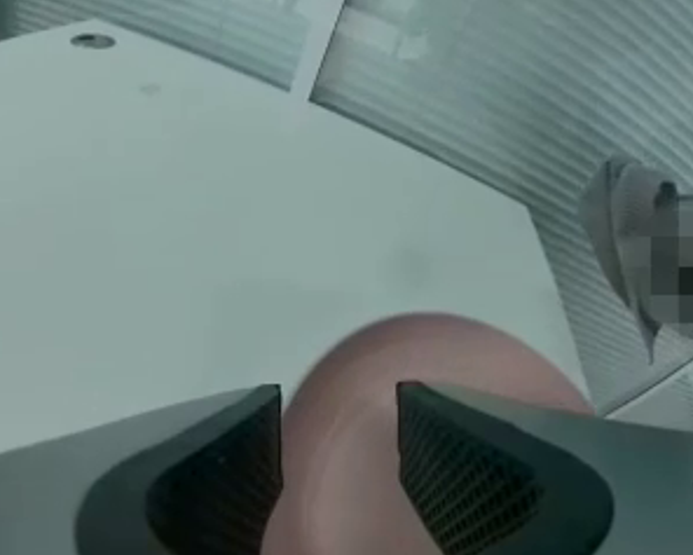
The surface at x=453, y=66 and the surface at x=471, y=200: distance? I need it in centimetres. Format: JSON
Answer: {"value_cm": 18.6}
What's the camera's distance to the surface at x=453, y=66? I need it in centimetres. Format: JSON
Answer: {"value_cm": 41.5}
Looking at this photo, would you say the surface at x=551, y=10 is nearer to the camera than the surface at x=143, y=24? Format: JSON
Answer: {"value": true}
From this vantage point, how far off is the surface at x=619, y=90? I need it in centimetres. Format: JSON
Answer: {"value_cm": 37.7}
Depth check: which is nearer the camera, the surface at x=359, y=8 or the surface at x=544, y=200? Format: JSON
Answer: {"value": "surface at x=359, y=8"}
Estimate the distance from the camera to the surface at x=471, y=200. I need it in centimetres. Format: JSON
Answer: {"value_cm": 45.1}
